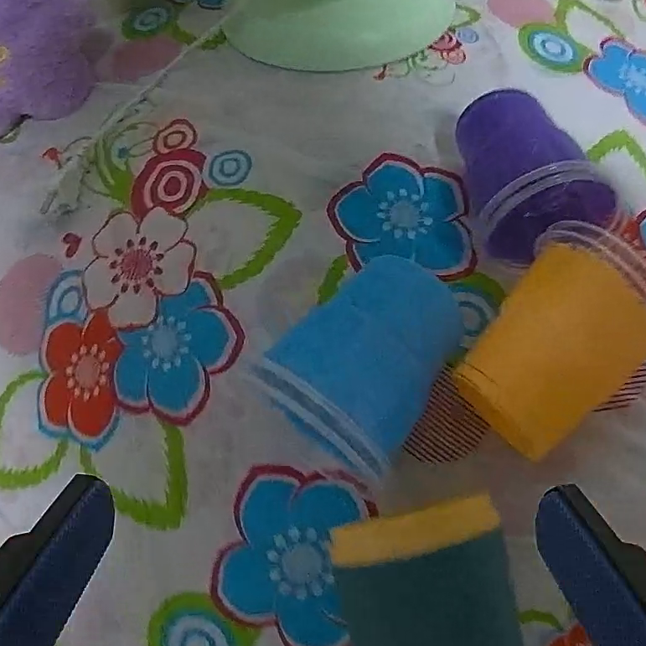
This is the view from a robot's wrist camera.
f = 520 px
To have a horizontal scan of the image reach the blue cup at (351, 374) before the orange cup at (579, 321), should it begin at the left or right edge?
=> Left
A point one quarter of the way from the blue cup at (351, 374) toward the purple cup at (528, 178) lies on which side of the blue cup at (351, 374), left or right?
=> Right
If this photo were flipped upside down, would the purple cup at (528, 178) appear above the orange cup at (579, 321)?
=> No
